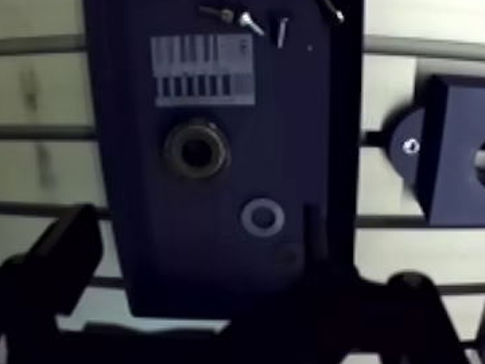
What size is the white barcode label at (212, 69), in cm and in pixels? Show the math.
True span ≈ 5.0 cm
Edge pixels: (153, 71), (253, 69)
Span in the image = √((253 − 153)² + (71 − 69)²) = 100 px
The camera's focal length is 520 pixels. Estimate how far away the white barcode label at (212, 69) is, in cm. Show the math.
Depth = focal length × true span / span in the image = 520 × 5.0 / 100 = 26.0 cm
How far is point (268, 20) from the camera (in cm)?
23.9
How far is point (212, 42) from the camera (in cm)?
24.3
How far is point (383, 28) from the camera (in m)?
0.248
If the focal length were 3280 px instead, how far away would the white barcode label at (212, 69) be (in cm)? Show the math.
Depth = focal length × true span / span in the image = 3280 × 5.0 / 100 = 164.0 cm
